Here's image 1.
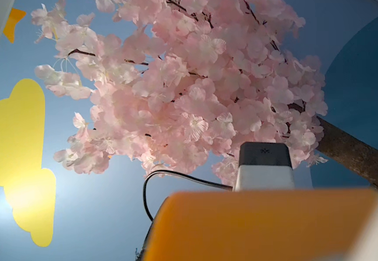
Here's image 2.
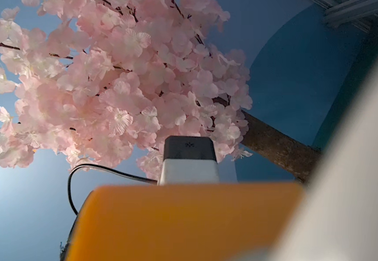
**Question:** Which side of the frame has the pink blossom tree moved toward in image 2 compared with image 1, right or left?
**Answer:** left

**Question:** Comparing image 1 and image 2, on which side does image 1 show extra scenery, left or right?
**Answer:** left

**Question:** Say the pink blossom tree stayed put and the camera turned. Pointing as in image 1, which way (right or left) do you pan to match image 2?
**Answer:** right

